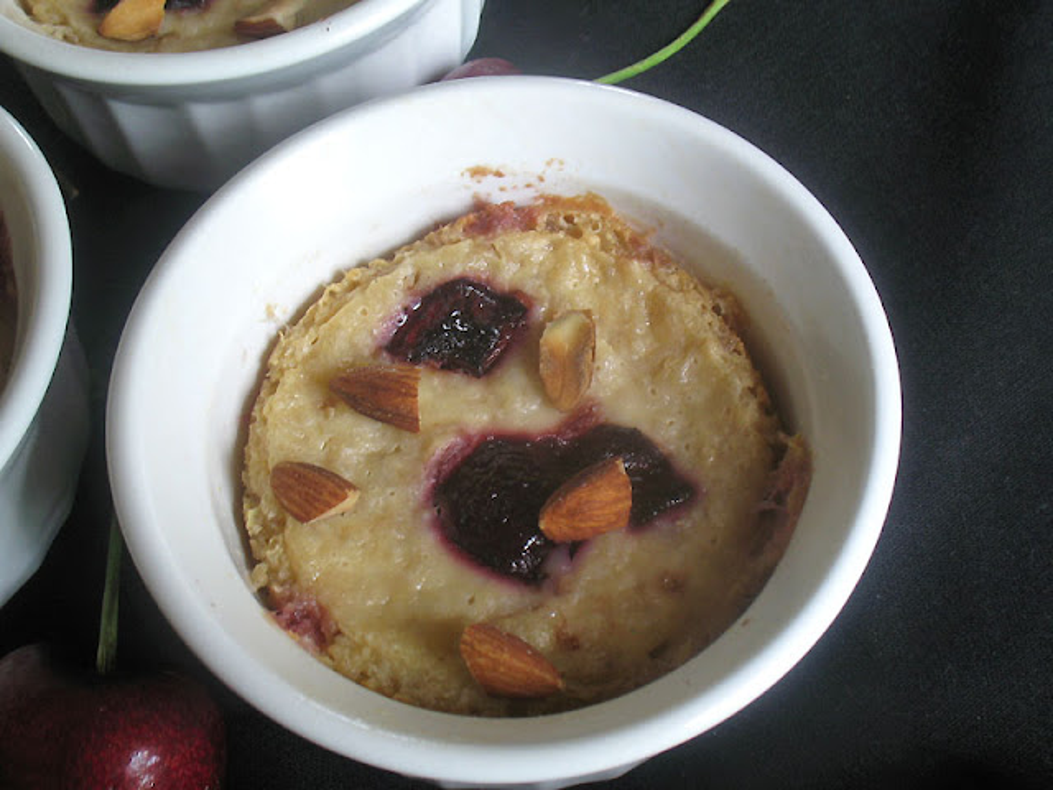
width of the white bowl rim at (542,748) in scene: 80 mm
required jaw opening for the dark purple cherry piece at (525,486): 17 mm
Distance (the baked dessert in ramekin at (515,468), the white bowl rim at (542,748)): 39 mm
